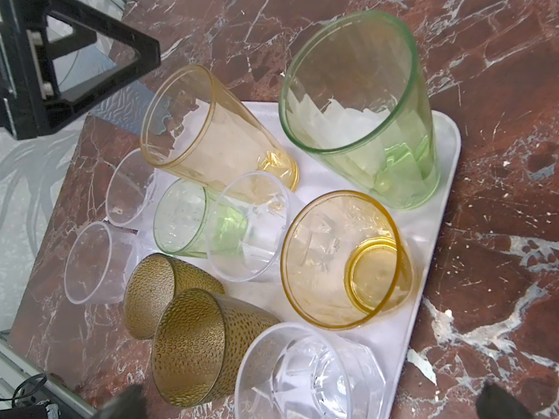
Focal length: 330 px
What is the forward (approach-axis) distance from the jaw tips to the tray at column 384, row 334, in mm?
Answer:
139 mm
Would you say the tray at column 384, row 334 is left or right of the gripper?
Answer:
right
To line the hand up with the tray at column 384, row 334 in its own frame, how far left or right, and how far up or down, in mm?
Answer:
60 mm right, then 118 mm down
